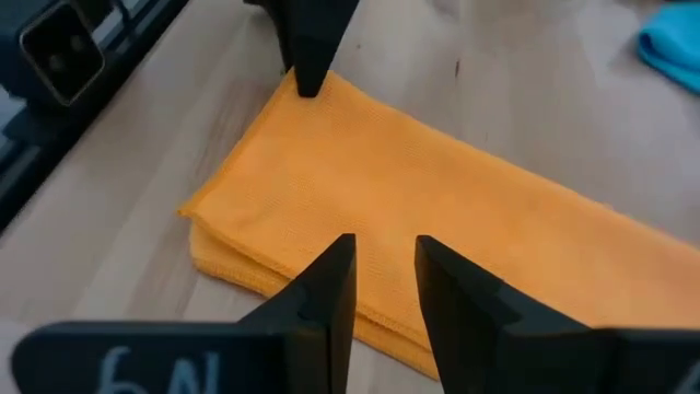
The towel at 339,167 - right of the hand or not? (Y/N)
N

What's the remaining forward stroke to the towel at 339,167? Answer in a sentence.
The forward offset of the towel at 339,167 from the gripper's fingertips along the approach axis is 0.121 m.

